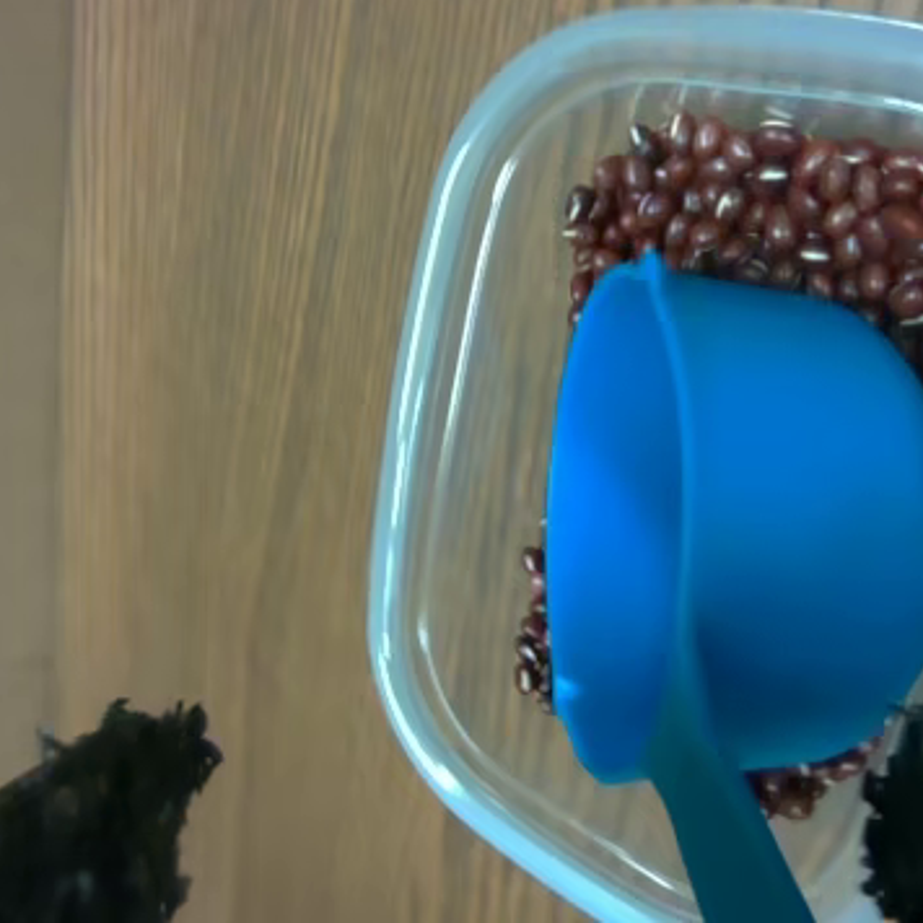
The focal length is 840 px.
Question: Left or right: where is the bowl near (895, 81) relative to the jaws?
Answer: For the bowl, it's right.

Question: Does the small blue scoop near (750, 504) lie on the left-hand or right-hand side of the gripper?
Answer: My answer: right.

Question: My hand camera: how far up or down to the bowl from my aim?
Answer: It's 2.7 inches up.

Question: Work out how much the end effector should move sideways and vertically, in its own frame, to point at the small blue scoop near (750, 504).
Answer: It's 1.0 inches right and 0.8 inches up in the gripper's frame.

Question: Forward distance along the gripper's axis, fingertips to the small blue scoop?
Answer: 0.9 inches more.

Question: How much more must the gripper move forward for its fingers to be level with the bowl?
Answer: Approx. 2.2 inches.

